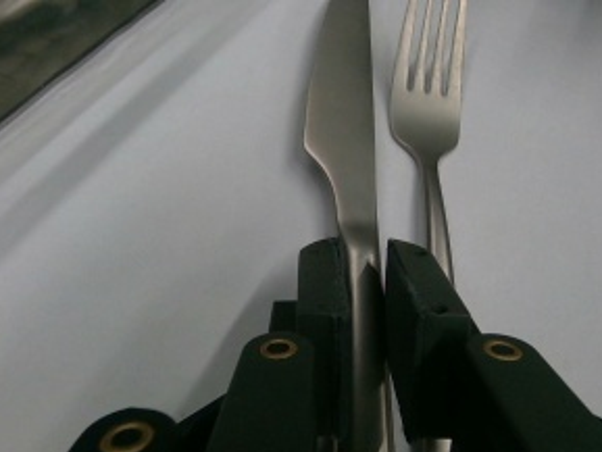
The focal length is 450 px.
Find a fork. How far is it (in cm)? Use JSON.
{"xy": [425, 94], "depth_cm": 15.0}
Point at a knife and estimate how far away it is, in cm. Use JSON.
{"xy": [340, 126], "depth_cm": 12.9}
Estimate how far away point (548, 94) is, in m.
0.163
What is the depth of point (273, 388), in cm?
5.7
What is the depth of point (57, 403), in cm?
9.7
